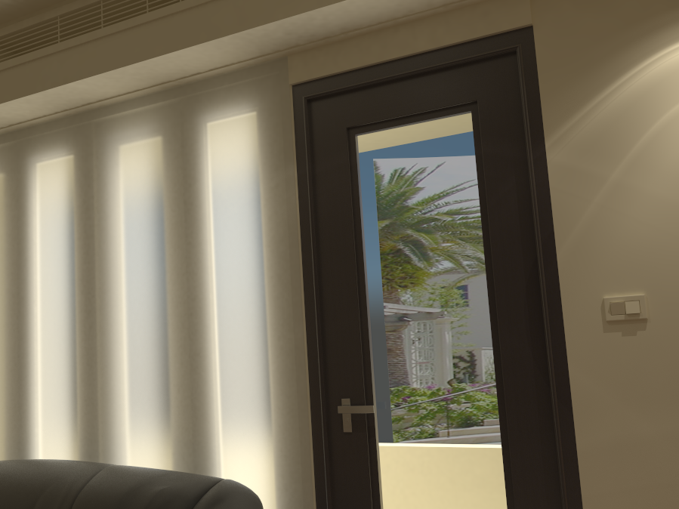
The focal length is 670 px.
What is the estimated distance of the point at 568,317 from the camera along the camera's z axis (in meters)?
2.29

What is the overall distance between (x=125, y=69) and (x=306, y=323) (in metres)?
1.36

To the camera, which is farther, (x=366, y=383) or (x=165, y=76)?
(x=165, y=76)

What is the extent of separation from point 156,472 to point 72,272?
1164 millimetres

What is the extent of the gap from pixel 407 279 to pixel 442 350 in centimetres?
30

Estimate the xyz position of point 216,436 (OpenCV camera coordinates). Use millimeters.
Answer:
(-526, 776, 2869)

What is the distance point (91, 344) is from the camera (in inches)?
127

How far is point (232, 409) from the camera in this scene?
9.33 feet

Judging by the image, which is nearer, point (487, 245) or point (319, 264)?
point (487, 245)

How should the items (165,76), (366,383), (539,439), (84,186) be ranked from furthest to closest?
(84,186) > (165,76) > (366,383) > (539,439)

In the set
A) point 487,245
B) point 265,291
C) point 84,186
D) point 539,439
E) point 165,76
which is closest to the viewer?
point 539,439

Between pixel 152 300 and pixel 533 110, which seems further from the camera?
pixel 152 300

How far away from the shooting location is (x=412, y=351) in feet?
8.49

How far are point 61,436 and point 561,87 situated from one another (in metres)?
2.75

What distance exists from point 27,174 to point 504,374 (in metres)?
2.63

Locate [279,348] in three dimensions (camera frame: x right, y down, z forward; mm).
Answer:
(-249, 388, 2767)

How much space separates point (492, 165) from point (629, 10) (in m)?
0.69

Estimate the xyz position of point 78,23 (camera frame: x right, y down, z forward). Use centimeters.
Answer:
(-117, -104, 303)

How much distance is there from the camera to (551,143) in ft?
7.76

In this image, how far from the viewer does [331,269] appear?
274cm

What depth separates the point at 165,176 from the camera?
10.2ft

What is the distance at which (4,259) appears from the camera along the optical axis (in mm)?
3545

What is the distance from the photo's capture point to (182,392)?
296 centimetres
